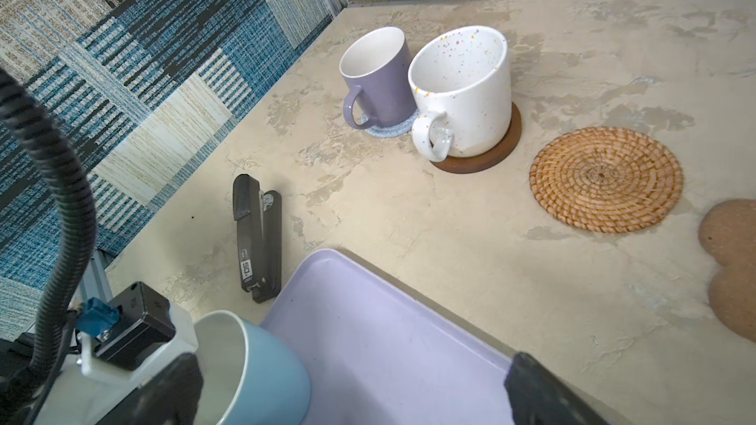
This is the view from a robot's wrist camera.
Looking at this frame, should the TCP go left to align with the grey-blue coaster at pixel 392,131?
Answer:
No.
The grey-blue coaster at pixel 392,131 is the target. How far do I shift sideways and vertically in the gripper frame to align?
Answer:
Right by 2.2 inches; down by 1.3 inches.
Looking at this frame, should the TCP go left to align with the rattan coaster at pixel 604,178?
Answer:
No.
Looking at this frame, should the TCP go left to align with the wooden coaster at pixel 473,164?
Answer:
No.
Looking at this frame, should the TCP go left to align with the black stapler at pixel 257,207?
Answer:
Yes.
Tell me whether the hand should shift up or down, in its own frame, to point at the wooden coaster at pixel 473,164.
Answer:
Down.
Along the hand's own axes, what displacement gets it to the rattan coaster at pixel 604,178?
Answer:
Right by 8.8 inches; down by 1.0 inches; forward by 7.5 inches.
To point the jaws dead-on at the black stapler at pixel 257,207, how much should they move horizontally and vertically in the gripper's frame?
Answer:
Left by 4.7 inches; down by 4.3 inches.
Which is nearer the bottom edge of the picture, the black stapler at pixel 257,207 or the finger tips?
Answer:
The finger tips.
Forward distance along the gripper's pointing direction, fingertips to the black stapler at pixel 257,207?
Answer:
Around 11.6 inches.
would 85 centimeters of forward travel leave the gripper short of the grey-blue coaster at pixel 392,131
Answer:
No.
